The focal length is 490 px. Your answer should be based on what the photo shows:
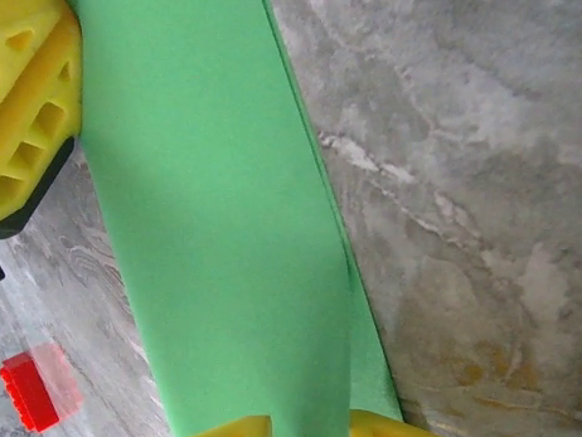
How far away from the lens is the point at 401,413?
0.281ft

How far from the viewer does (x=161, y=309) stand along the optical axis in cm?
14.4

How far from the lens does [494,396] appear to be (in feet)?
0.227

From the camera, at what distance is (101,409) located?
27.8 cm

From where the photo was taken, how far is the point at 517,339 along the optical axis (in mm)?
63

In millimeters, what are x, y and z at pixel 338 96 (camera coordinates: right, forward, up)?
(7, 73, 18)

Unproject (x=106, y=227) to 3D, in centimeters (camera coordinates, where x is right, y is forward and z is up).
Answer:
(-6.0, 16.0, -0.3)

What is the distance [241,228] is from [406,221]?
41 mm

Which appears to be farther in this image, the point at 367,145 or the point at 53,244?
the point at 53,244

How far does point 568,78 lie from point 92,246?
17.0cm

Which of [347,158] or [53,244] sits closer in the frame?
[347,158]

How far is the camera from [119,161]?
13.7 centimetres

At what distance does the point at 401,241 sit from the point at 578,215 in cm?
2.5

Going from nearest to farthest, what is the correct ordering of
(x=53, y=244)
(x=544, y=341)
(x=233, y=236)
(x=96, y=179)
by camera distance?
1. (x=544, y=341)
2. (x=233, y=236)
3. (x=96, y=179)
4. (x=53, y=244)

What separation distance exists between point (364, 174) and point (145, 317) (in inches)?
4.17

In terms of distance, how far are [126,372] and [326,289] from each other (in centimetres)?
15.5

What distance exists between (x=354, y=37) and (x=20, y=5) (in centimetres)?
8.3

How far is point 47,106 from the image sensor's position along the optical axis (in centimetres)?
13.4

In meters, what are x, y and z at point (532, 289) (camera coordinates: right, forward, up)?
(0.030, 0.060, -0.009)

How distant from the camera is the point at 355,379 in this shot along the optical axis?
3.53 inches

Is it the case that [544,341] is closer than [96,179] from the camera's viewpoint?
Yes

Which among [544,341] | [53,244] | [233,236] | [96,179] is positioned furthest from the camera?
[53,244]

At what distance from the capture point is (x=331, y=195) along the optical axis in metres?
0.081
